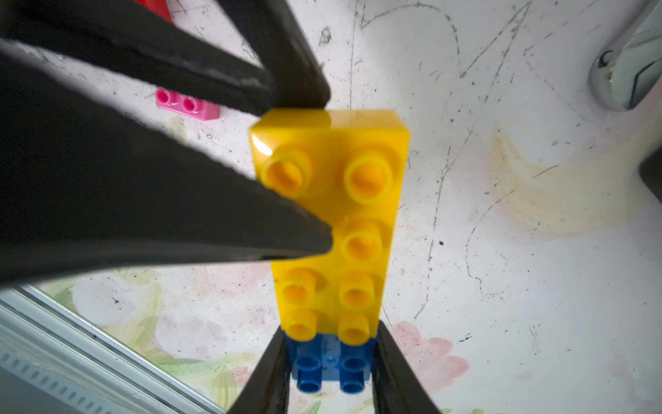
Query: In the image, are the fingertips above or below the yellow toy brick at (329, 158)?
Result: The fingertips appear below the yellow toy brick at (329, 158) in the image.
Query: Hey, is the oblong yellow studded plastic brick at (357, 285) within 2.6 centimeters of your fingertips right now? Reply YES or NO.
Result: NO.
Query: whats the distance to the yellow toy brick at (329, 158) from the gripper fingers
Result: 7.6 centimeters from the fingertips.
